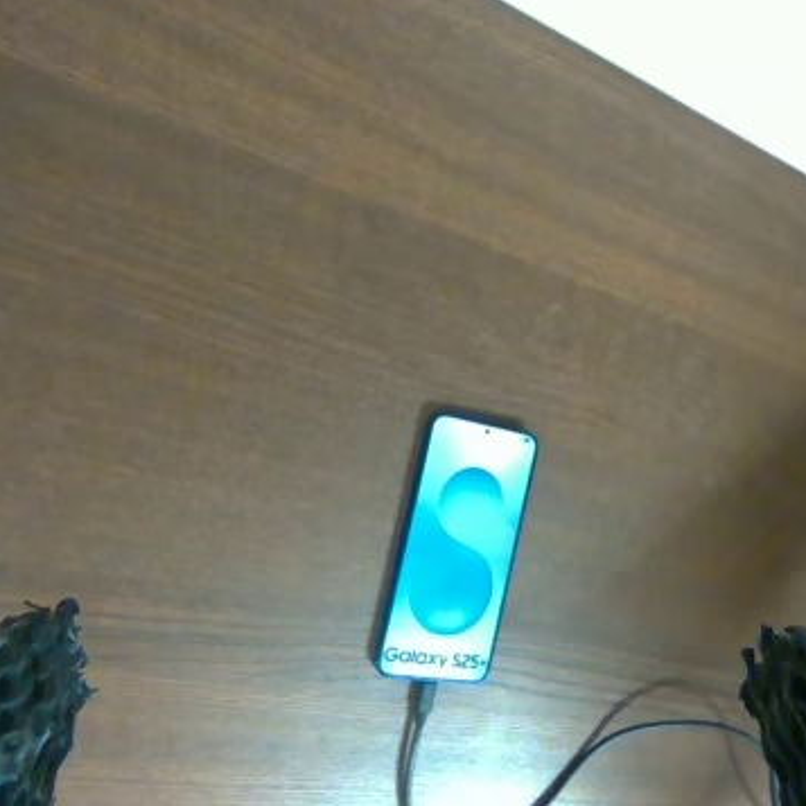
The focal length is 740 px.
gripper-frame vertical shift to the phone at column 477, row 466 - Down by 15.9 cm
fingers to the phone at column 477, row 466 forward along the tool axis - 31.2 cm
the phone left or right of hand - Right
